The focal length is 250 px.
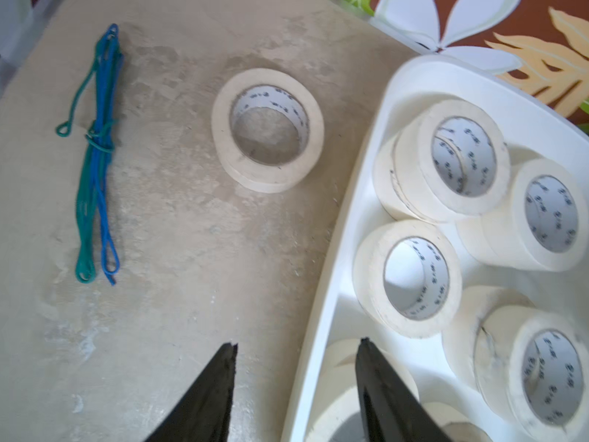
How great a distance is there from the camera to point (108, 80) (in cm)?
23.8

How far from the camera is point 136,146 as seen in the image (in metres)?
0.25

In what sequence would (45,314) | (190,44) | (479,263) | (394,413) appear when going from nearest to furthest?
(394,413) → (45,314) → (190,44) → (479,263)

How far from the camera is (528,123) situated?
0.28m

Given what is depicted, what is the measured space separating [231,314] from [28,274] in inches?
6.93

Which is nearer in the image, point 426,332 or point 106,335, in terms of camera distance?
point 106,335

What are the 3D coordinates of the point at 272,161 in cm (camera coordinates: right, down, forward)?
(-2.4, -6.3, 27.9)

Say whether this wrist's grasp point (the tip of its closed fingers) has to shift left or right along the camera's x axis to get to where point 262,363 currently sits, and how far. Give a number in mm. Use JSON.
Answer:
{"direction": "left", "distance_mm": 34}

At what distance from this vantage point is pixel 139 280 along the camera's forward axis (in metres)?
0.24

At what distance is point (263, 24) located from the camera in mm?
301

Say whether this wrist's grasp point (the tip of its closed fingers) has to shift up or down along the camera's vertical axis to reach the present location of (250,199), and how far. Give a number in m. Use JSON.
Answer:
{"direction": "up", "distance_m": 0.071}

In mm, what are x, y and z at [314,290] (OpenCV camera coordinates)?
(23, 71, 270)

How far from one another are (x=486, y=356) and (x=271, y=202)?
0.27 meters

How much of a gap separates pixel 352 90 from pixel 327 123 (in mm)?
59

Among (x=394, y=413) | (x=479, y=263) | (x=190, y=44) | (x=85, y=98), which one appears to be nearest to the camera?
(x=394, y=413)

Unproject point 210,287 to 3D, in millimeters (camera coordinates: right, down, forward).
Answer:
(-83, 62, 250)

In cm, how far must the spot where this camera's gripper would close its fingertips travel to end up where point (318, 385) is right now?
13.3

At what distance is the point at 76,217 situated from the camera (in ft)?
0.73

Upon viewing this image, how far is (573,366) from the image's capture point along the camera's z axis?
9.82 inches

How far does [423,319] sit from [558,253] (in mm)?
165

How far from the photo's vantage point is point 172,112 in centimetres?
26.4

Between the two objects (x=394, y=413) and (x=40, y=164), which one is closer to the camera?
(x=394, y=413)

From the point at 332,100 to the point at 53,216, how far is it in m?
0.31

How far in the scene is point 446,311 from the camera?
0.850 ft

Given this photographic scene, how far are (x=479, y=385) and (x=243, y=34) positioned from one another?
449 millimetres

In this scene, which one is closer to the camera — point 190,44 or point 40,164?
point 40,164

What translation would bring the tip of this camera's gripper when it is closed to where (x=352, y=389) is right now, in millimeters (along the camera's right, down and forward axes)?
(43, 73, 96)
